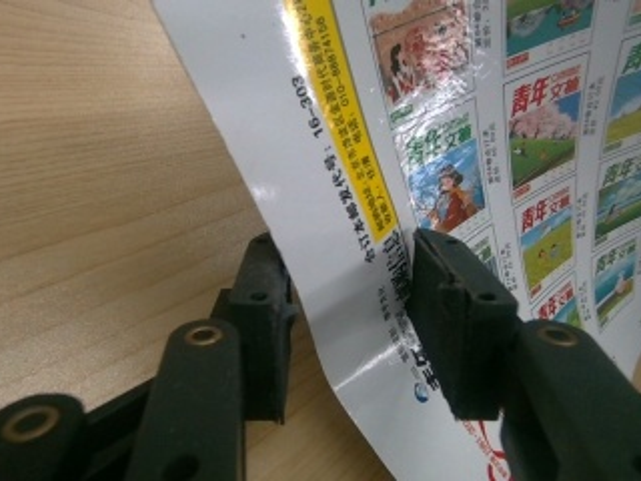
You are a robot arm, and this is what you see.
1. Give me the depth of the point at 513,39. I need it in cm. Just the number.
10.8
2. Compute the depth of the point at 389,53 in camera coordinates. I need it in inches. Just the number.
3.5
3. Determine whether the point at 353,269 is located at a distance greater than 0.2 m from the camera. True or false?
false
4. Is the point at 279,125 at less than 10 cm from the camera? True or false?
true
